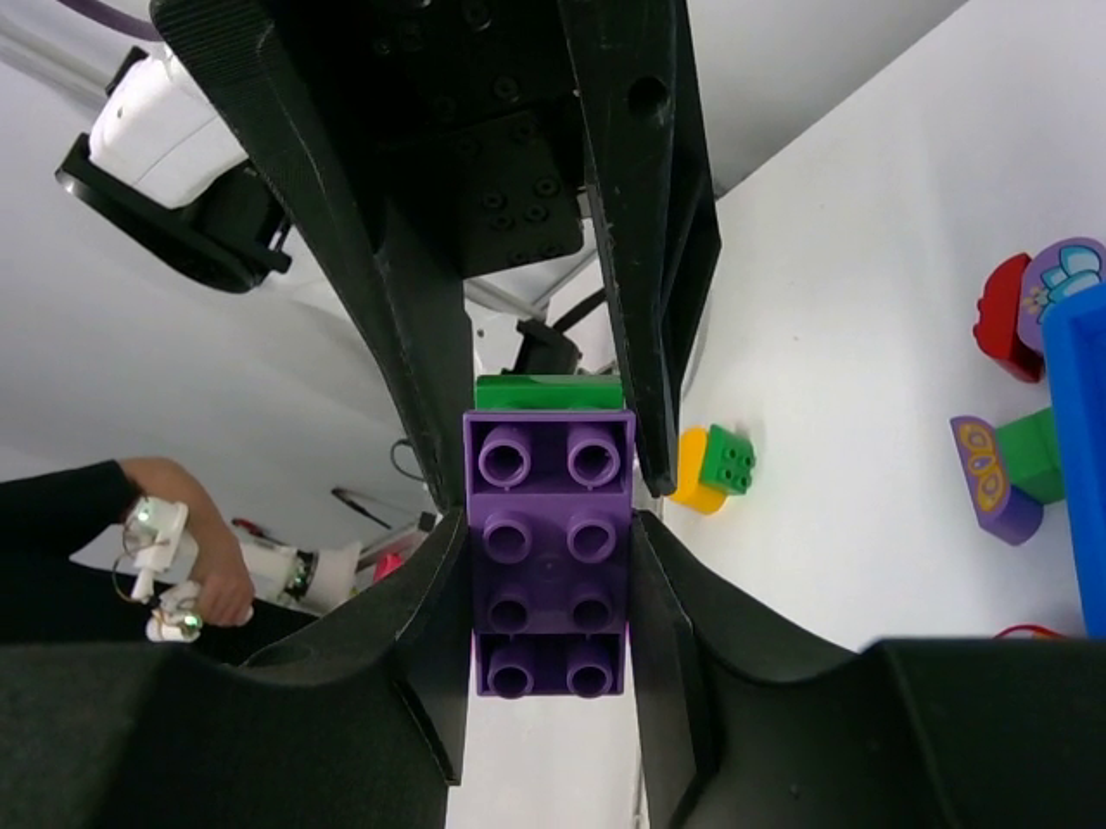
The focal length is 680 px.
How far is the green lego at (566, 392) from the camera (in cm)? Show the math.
True size ≈ 3.0 cm
Opposite edges: (476, 392), (621, 392)
Size in pixels = 621 − 476 = 145 px
Distance from the camera = focal length × true size ÷ size in pixels = 680 × 3.0 ÷ 145 = 14.1 cm
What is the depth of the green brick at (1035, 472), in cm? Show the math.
True size ≈ 4.1 cm
Opposite edges: (1022, 418), (1043, 502)
Size in pixels = √((1043 − 1022)² + (502 − 418)²) = 87 px
Distance from the camera = focal length × true size ÷ size in pixels = 680 × 4.1 ÷ 87 = 32.0 cm
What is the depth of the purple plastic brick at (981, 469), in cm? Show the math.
True size ≈ 6.8 cm
Opposite edges: (950, 420), (1026, 540)
Size in pixels = √((1026 − 950)² + (540 − 420)²) = 142 px
Distance from the camera = focal length × true size ÷ size in pixels = 680 × 6.8 ÷ 142 = 32.6 cm
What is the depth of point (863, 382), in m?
0.453
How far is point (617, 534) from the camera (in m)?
0.128
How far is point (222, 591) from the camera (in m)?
0.947
